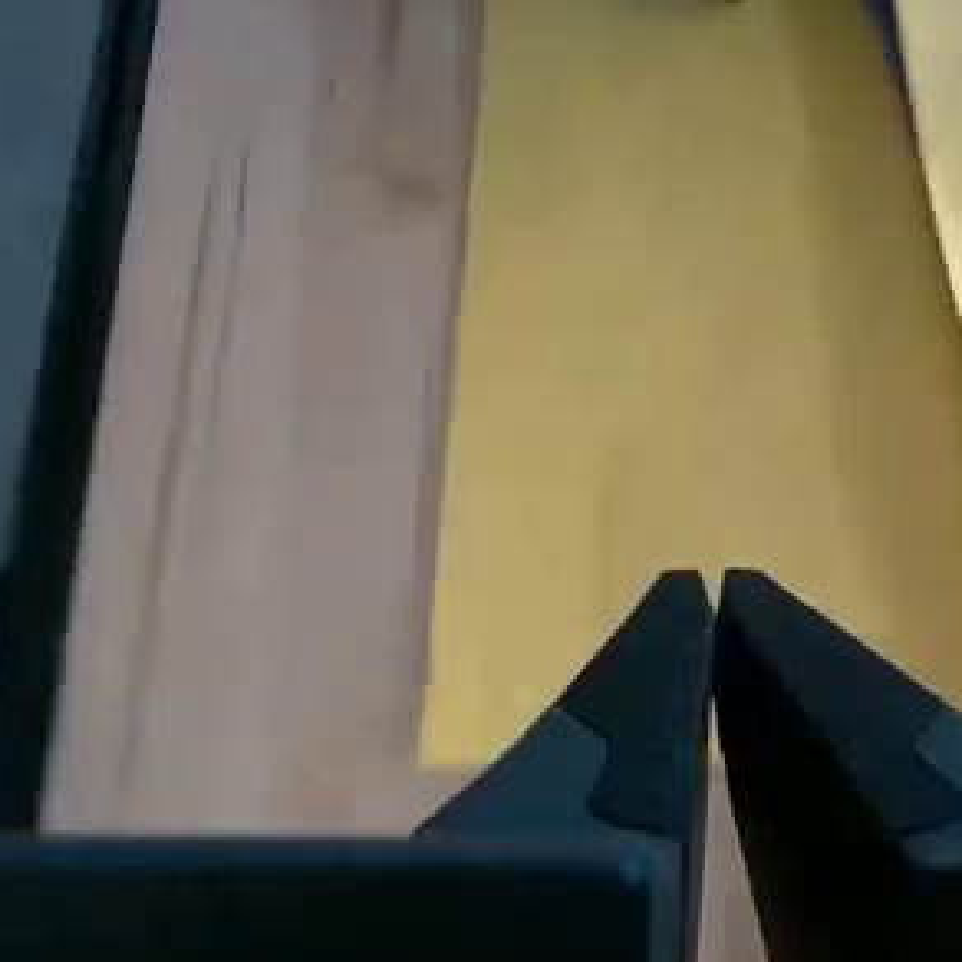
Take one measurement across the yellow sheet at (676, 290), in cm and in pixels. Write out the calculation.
Real size ≈ 11.3 cm
Opposite edges: (464, 303), (941, 276)
Apparent size = √((941 − 464)² + (303 − 276)²) = 478 px
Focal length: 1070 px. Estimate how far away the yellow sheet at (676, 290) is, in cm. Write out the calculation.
Distance from the camera = focal length × real size ÷ apparent size = 1070 × 11.3 ÷ 478 = 25.3 cm
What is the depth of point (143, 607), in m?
0.247
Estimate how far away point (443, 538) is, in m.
0.237
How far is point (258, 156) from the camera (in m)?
0.301
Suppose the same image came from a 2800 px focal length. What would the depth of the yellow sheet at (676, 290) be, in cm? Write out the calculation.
Distance from the camera = focal length × real size ÷ apparent size = 2800 × 11.3 ÷ 478 = 66.2 cm
